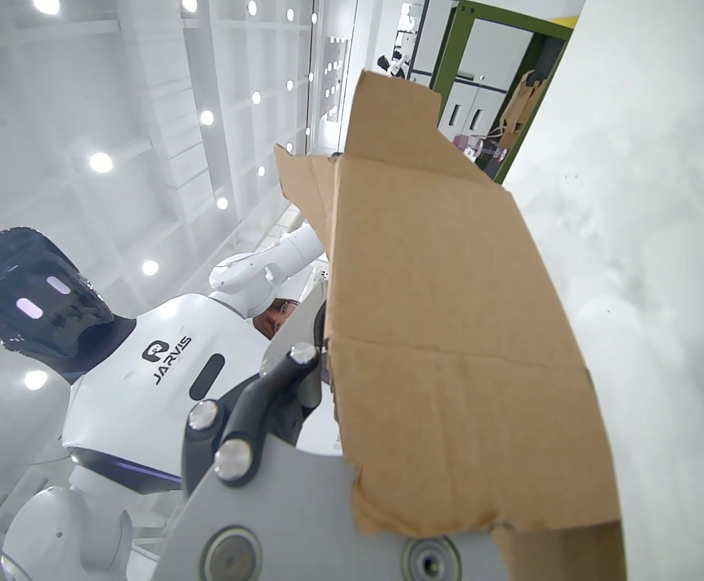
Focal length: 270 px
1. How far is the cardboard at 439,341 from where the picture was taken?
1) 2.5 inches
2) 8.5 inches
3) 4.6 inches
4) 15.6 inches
1) 2.5 inches
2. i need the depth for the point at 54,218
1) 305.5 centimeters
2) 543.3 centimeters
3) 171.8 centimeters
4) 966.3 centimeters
1) 305.5 centimeters
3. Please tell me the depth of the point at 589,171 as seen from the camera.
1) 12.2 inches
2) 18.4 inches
1) 12.2 inches
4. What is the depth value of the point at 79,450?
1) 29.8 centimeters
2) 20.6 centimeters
1) 29.8 centimeters
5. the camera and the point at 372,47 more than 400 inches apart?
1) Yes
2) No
2) No
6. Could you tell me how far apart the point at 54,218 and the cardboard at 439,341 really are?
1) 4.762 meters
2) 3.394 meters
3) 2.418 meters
1) 4.762 meters
